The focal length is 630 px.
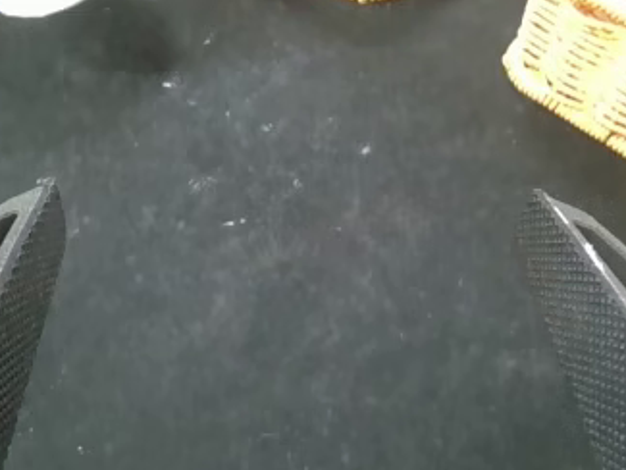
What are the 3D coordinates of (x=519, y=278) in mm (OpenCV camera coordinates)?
(84, 18, 269)

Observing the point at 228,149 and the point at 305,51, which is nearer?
the point at 228,149

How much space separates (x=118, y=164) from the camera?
31.3cm

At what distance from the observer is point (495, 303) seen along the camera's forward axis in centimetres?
26.3

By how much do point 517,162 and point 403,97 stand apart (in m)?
0.065

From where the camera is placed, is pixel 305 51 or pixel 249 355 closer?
pixel 249 355

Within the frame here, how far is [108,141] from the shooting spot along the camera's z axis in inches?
12.65

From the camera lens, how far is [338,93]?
1.076 ft

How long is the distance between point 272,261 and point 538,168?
128 millimetres

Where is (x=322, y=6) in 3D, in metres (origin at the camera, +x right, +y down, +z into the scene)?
(0.005, -0.131, 0.363)

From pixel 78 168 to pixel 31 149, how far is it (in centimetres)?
3.3

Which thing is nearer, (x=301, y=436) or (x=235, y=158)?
(x=301, y=436)

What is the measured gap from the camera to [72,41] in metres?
0.364

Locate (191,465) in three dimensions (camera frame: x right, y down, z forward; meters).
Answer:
(-0.047, 0.088, 0.235)

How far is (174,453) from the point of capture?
0.238 meters

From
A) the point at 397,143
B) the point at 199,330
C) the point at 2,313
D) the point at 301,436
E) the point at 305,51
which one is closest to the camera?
the point at 2,313

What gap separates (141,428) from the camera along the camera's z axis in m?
0.244

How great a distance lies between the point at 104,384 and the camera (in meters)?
0.254

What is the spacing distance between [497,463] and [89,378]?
0.163 metres

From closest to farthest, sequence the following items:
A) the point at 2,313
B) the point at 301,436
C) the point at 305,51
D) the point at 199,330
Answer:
the point at 2,313 → the point at 301,436 → the point at 199,330 → the point at 305,51

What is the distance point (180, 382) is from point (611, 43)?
0.223m

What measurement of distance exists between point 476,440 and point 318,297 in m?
0.082

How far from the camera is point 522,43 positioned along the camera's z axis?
1.029 ft
